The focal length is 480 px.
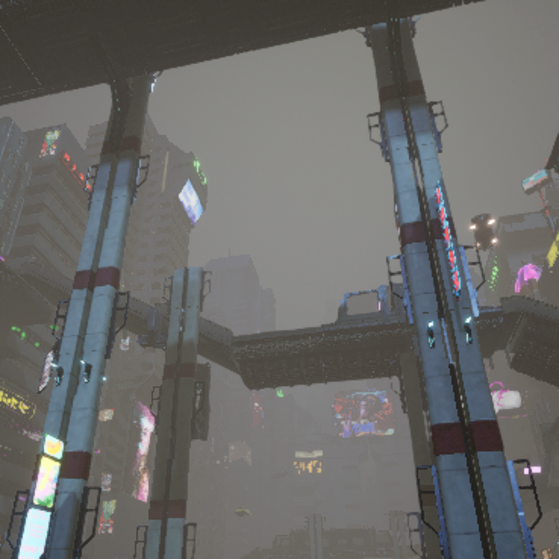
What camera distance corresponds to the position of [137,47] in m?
29.4

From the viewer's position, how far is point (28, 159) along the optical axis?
6054 cm

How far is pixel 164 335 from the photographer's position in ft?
115

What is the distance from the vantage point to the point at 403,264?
20696 millimetres

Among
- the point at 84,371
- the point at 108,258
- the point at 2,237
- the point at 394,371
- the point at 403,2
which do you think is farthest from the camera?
the point at 2,237

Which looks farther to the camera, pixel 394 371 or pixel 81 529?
pixel 394 371

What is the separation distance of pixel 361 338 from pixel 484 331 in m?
7.84

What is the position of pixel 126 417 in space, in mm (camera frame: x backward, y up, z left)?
(-69318, -20932, 22667)

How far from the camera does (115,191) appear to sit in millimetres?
26657

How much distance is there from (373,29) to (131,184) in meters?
16.0

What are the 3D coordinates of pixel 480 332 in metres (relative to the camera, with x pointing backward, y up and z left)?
(-31.36, -3.76, -13.13)

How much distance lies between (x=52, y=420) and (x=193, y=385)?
41.4ft

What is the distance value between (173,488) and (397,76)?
2568 centimetres

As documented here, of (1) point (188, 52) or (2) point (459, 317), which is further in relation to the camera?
(1) point (188, 52)

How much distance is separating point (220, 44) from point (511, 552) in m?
28.0

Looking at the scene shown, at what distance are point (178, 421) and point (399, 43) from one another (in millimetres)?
24619

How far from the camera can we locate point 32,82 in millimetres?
30915

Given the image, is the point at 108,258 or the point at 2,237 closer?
the point at 108,258

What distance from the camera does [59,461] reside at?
18.6 metres

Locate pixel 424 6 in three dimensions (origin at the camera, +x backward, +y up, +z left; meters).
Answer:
(-28.29, 13.81, -7.64)

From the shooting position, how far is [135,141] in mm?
28762

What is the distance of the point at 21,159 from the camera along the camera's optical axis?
59.4m

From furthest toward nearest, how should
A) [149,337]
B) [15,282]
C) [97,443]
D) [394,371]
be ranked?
[97,443], [15,282], [149,337], [394,371]
